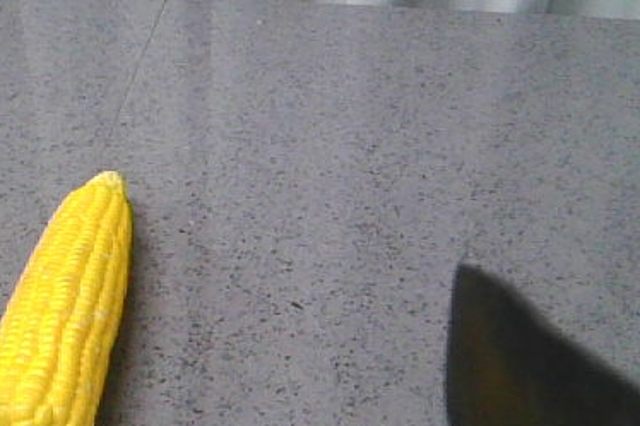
Relative to the end effector, the corn falls on the left.
To be level with the corn, the gripper must still advance 6 inches.
